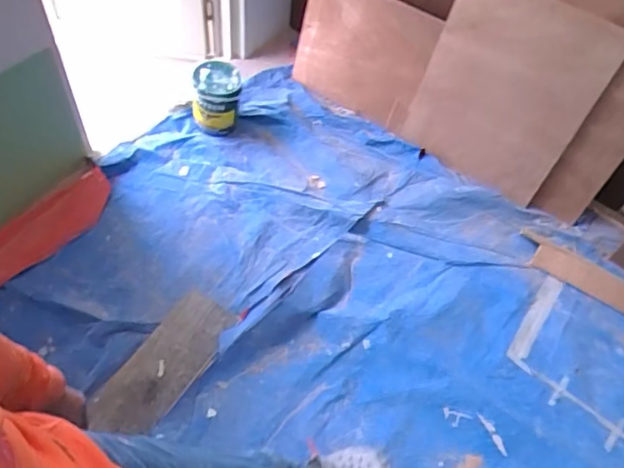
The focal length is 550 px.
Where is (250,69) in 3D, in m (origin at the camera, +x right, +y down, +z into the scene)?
(-0.231, -0.617, 2.077)

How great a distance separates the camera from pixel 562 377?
1629 mm

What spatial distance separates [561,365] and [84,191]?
1551mm

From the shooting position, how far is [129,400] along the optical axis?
1408 mm

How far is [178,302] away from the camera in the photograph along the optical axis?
1.613 metres

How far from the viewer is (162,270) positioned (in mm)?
1661

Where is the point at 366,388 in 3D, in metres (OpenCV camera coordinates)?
(0.151, 0.431, 1.547)

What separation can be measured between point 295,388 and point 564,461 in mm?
751

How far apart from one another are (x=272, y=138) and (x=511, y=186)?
84.4cm

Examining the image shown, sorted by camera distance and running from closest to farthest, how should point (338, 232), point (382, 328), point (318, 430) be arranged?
point (318, 430) < point (382, 328) < point (338, 232)

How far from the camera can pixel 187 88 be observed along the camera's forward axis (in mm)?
2266

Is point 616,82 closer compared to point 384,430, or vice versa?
point 384,430

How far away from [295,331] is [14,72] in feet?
3.422

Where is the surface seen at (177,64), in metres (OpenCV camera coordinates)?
(-0.534, -0.675, 2.206)

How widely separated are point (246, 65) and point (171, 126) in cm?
39.1

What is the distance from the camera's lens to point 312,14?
2.073m

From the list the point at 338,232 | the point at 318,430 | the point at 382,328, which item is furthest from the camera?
the point at 338,232

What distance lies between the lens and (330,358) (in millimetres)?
1563

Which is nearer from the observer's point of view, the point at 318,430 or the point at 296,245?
the point at 318,430

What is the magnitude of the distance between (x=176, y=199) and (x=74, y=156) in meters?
0.327

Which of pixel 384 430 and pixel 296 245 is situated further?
pixel 296 245

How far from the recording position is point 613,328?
1.718m

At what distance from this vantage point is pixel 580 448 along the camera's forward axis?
59.89 inches
